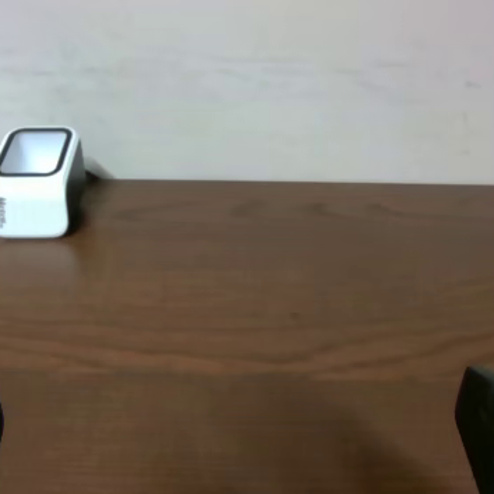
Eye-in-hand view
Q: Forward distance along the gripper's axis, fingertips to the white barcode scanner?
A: 36.8 centimetres
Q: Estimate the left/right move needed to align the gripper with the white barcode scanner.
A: left by 19.2 centimetres
